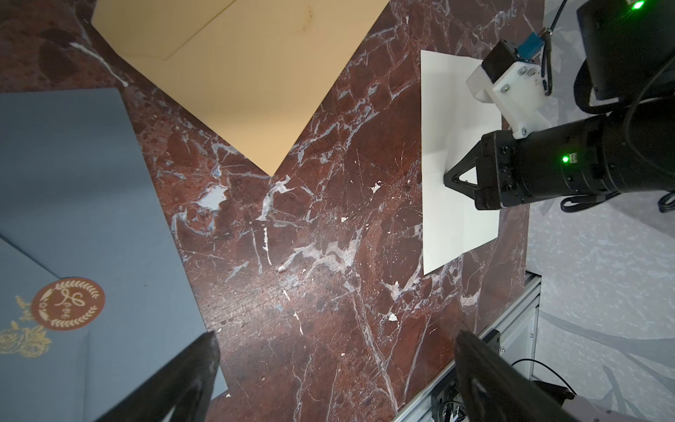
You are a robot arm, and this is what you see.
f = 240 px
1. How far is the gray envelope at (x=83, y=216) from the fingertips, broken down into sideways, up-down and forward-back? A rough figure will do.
15 cm to the left / 2 cm up / 6 cm forward
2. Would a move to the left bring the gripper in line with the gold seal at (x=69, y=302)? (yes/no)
yes
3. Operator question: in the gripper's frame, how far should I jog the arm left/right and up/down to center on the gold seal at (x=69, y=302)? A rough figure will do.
16 cm to the left / 2 cm down
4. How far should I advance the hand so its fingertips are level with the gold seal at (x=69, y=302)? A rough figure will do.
4 cm
